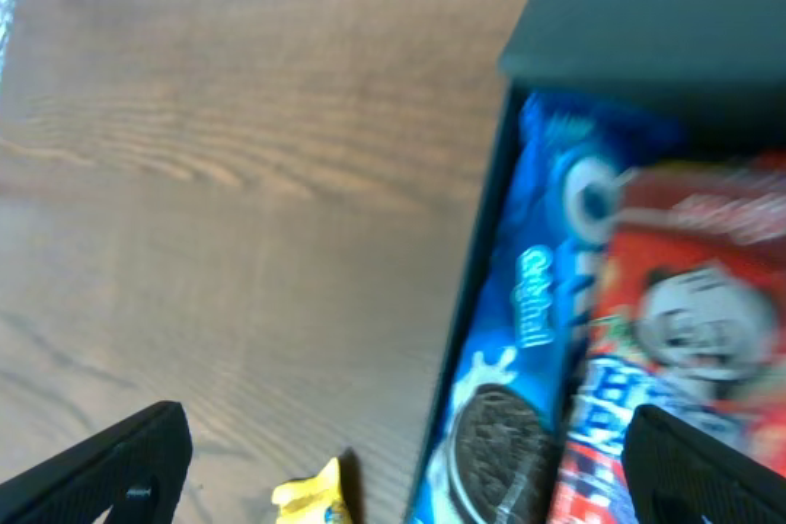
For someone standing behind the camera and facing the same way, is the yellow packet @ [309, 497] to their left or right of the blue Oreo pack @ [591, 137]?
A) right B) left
B) left
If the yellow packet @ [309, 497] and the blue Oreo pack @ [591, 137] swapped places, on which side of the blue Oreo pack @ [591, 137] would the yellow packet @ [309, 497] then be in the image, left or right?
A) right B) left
A) right
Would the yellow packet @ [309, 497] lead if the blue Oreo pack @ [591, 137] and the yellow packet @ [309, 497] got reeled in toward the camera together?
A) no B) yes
A) no
